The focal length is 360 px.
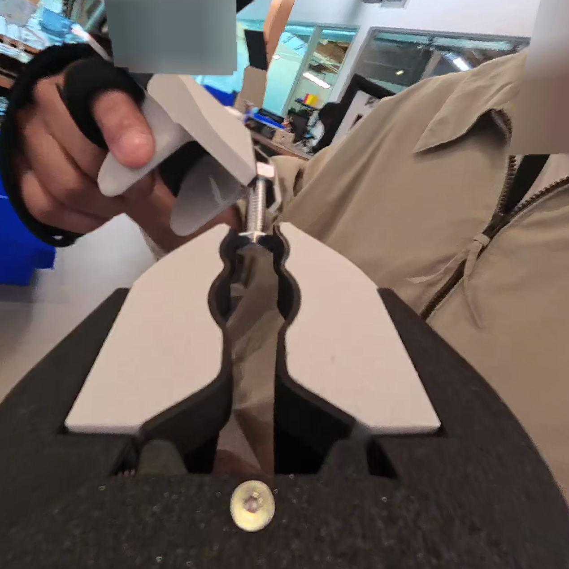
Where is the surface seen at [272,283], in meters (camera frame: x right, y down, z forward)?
(-0.016, -0.003, 0.417)

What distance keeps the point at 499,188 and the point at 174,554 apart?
33.6cm

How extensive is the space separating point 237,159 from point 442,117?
0.979ft

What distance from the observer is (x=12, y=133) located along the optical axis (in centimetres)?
17.2

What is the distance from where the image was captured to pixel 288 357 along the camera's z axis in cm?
7.7

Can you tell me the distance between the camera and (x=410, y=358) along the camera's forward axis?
7.9 centimetres

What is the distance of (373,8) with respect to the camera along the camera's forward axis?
410.5cm

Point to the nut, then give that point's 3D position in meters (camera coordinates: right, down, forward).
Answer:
[264, 171], at (-0.008, -0.044, 0.137)

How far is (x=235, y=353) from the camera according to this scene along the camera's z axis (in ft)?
1.462

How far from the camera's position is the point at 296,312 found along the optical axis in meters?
0.088

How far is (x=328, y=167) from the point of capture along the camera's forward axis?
0.420 meters

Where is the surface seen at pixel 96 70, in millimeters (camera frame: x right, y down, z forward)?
(-78, -88, 136)

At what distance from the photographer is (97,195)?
18.3 cm

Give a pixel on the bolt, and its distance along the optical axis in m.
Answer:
[257, 213], 0.129 m

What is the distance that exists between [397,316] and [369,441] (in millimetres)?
33
